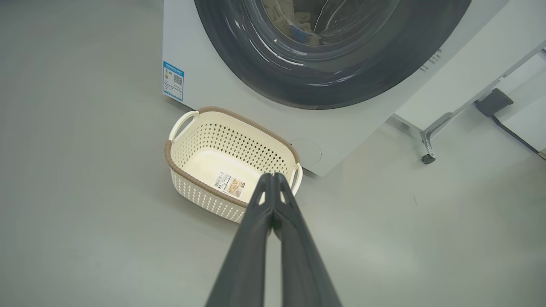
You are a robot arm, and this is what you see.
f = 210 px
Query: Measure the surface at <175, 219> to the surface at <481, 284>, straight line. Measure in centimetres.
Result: 108.3
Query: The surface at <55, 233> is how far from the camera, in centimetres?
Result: 38.1
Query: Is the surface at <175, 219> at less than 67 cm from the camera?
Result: Yep.
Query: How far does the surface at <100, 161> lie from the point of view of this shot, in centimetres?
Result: 49.7
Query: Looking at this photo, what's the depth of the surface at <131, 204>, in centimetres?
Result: 46.7
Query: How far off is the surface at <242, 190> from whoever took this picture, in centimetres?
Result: 57.6
